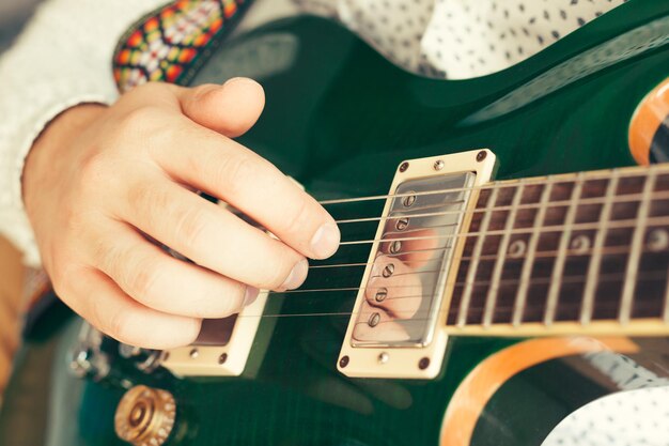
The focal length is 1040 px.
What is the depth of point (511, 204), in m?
0.426
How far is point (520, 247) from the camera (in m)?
0.408
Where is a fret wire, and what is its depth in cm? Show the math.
Location: (636, 250)
Edge pixels: (622, 323), (653, 170)
Span in pixels = √((653 − 622)² + (323 − 170)²) = 156 px
Actual span ≈ 5.6 cm
Distance from the camera = focal length × actual span ÷ span in pixels = 1040 × 5.6 ÷ 156 = 37.3 cm
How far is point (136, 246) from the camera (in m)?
0.478
